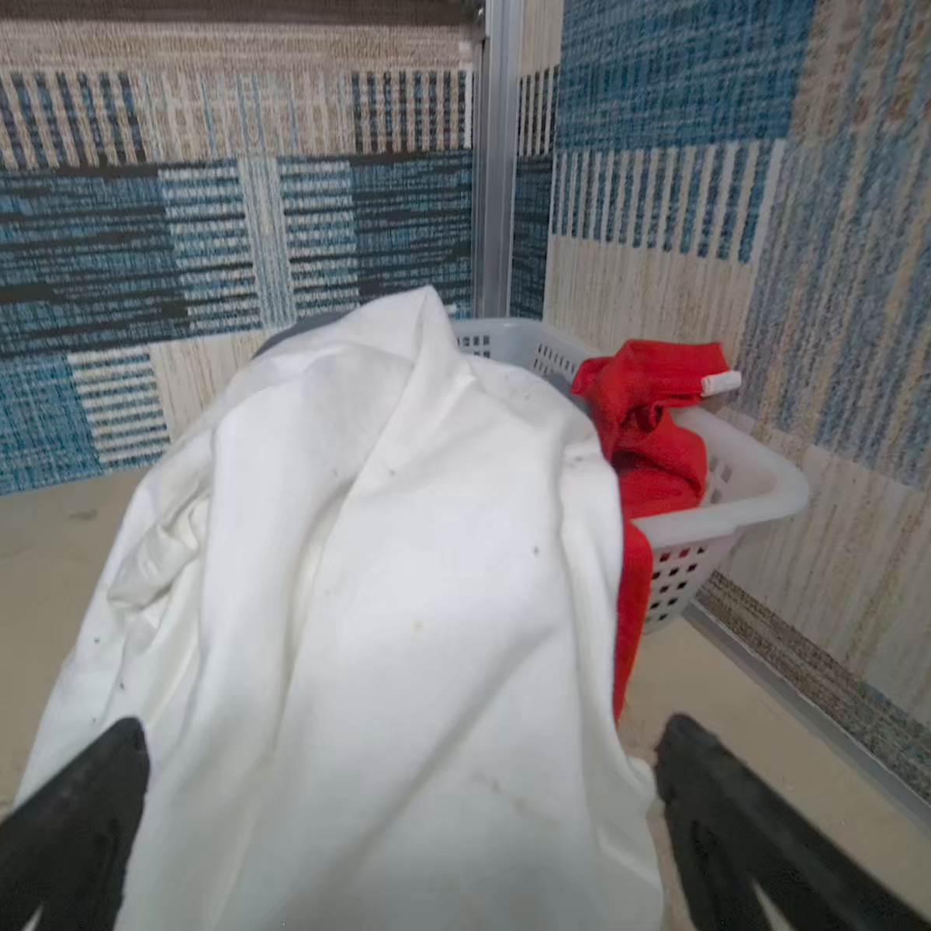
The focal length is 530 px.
> How far off are the gripper fingertips from the red shirt at (645, 435) in inches? No need to be exact. Just the number.
10
